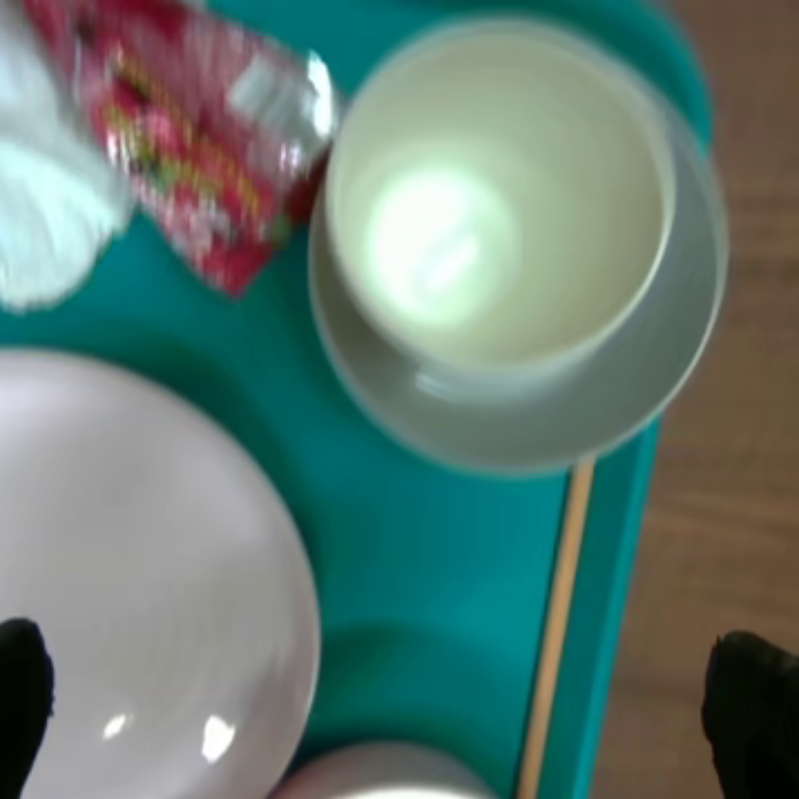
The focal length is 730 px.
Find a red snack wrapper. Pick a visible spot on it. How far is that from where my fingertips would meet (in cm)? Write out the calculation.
Where the fingertips would meet: at (374, 661), depth ~ 9.5 cm
Red snack wrapper: at (208, 103), depth ~ 20.8 cm
Forward = object depth - fingertip depth = 20.8 - 9.5 = 11.3 cm
Right of the fingertips ~ -4.9 cm
Down from the fingertips ~ -12.0 cm
Total distance = sqrt(forward**2 + right**2 + down**2) = sqrt(11.3**2 + (-4.9)**2 + (-12.0)**2) = 17.2 cm
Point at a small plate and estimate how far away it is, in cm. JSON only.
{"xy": [10, 487], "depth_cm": 23.7}
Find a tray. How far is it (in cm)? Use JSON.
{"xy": [431, 538], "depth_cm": 26.0}
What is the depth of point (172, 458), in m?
0.232
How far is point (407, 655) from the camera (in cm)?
26.4
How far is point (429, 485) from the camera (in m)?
0.258
